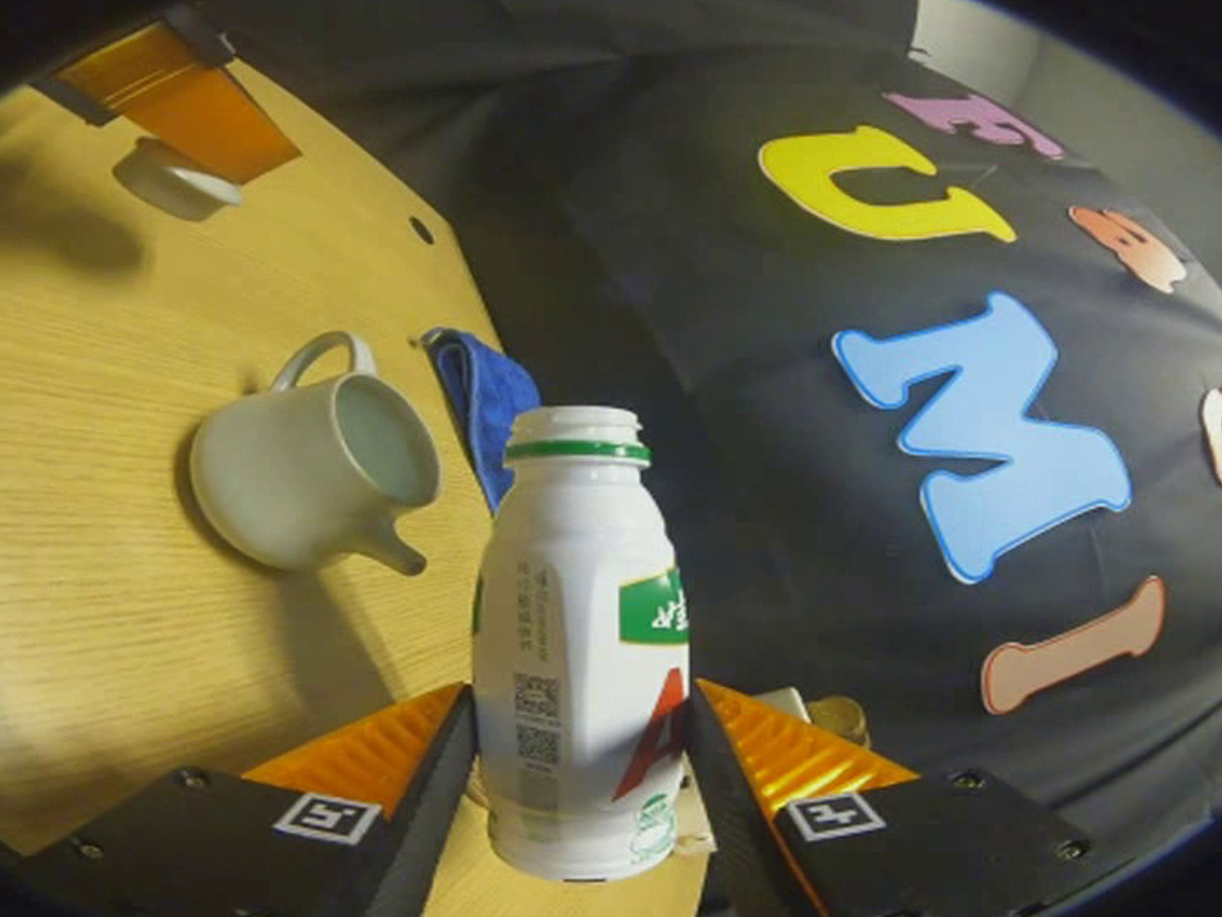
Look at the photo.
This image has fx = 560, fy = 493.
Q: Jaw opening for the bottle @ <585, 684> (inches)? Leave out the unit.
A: 2.0
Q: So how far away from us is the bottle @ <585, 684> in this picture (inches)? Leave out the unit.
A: 4.8
